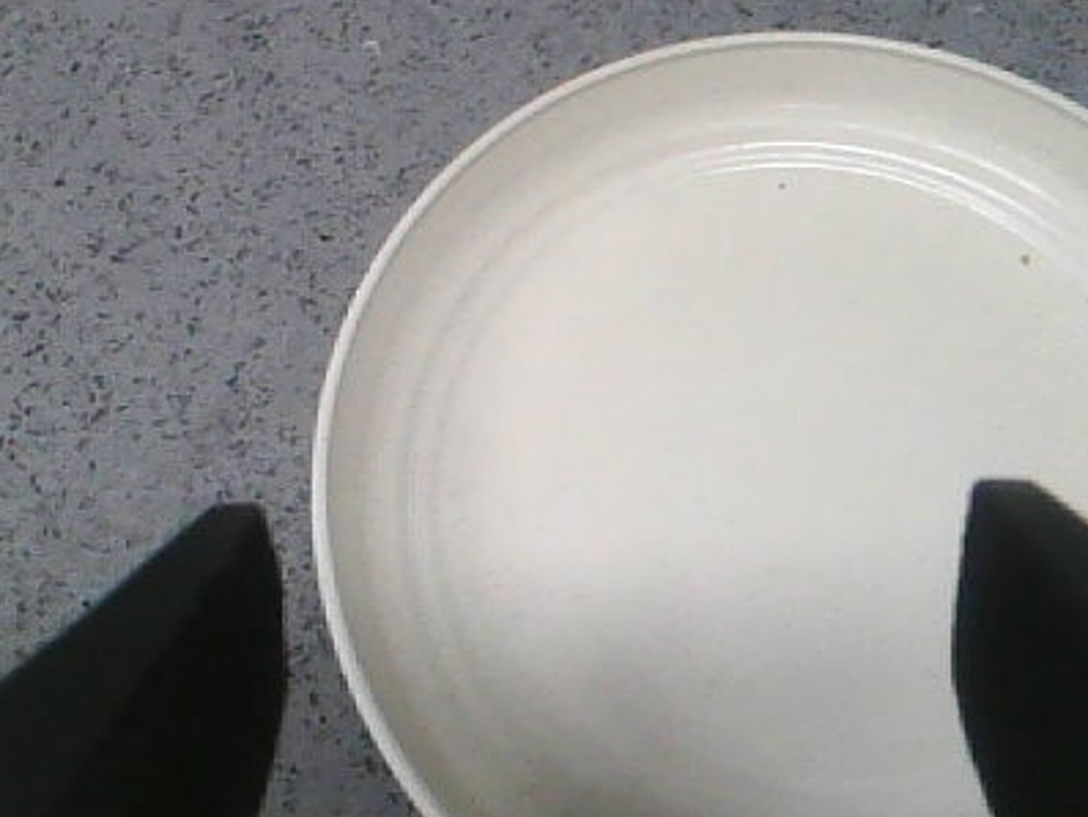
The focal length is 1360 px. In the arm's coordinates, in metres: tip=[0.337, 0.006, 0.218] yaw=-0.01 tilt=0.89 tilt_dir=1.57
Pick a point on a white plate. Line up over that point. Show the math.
White plate: pixel (686, 360)
Going straight down, the gripper lands at: (603, 799)
Error right in the image: about 0.017 m
Error up in the image: about 0.089 m
Image right, in the arm's axes = (cos(yaw), sin(yaw)) = (cos(-0.01), sin(-0.01)) = (1.000, -0.010)
Image up, in the arm's axes = (-sin(yaw), cos(yaw)) = (0.010, 1.000)
Move = error right * image right + error up * image up = 0.017 * (1.000, -0.010) + 0.089 * (0.010, 1.000) = (0.018, 0.089) m
Goal = tip + move = (0.337, 0.006) + (0.018, 0.089) = (0.355, 0.095) m
Length of the move = sqrt(0.018^2 + 0.089^2) = 0.091 m
Already lined up (within 0.02 m)? 0.091 >= 0.02, so no
